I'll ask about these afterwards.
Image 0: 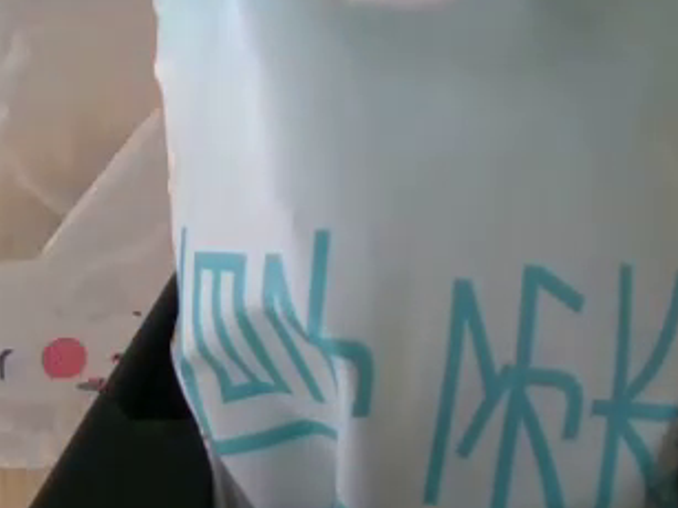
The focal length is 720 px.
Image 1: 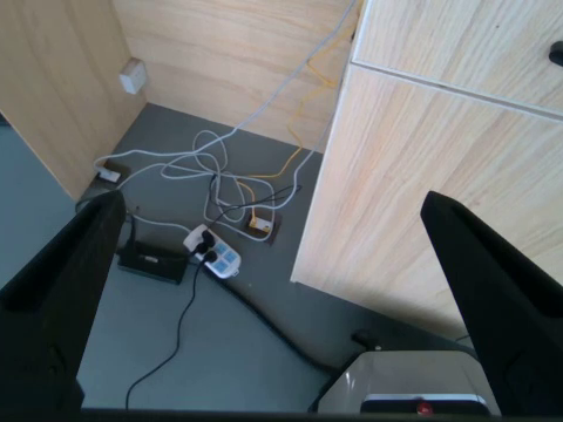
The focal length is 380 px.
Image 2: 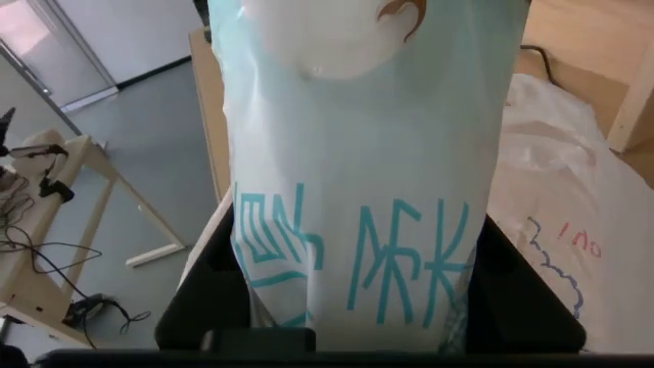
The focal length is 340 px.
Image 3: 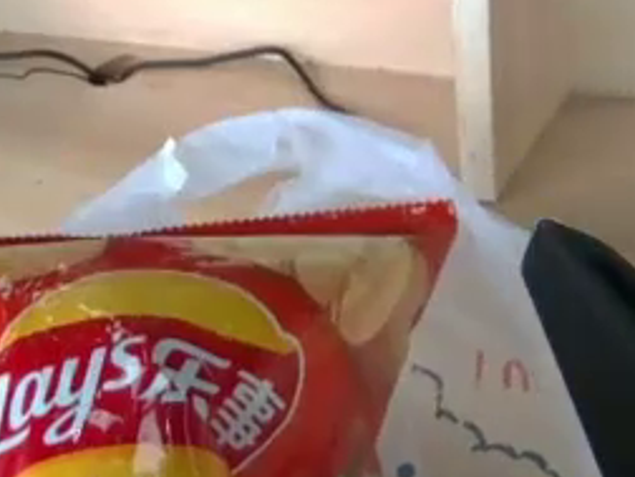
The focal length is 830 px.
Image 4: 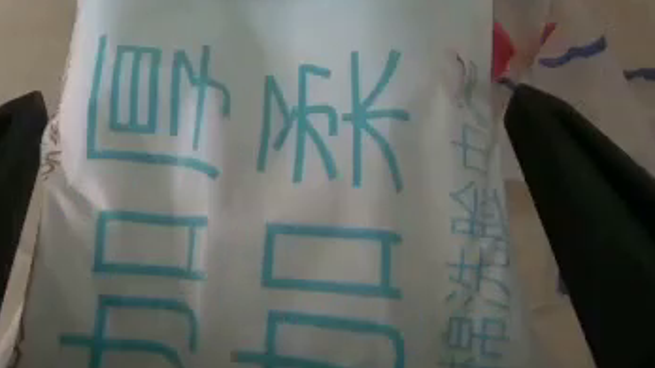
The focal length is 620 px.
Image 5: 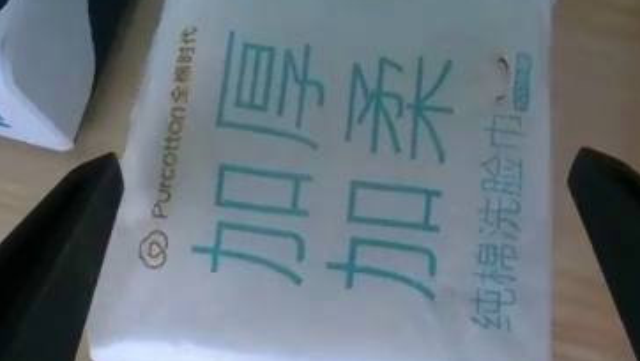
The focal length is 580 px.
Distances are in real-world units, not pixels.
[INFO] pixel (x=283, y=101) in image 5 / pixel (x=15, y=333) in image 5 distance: 7.5cm
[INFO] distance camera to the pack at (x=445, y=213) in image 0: 7.1cm
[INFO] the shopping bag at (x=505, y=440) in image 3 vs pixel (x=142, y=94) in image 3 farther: pixel (x=142, y=94) in image 3
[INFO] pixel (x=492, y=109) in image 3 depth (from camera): 42.4cm
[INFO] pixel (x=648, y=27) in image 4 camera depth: 18.8cm
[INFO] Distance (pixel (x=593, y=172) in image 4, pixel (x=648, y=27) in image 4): 10.8cm
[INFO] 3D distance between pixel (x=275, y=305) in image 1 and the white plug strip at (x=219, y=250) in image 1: 20.9cm
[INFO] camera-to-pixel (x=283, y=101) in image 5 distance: 13.1cm
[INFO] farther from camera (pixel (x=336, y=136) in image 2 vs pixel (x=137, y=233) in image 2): pixel (x=137, y=233) in image 2
